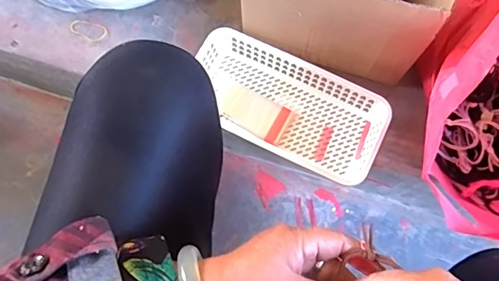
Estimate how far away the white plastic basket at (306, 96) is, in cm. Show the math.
Edge pixels: (195, 56), (381, 143)
True span ≈ 28.1 cm
Span in the image = √((381 − 195)² + (143 − 56)²) = 205 px
Focal length ≈ 470 px
Distance from the camera = focal length × true span ÷ span in the image = 470 × 28.1 ÷ 205 = 64.4 cm
